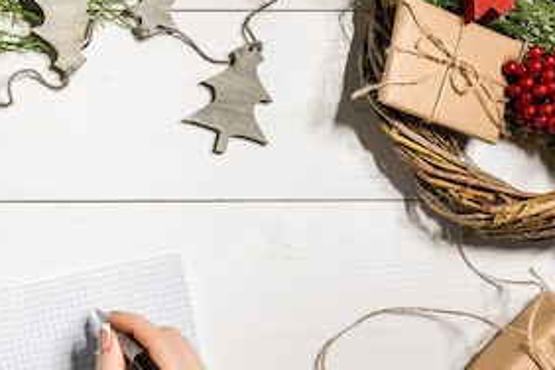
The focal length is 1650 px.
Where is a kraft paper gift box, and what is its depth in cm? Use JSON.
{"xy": [445, 69], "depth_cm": 105.0}
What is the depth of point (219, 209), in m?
1.110
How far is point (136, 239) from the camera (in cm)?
110.8
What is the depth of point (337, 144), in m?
1.109
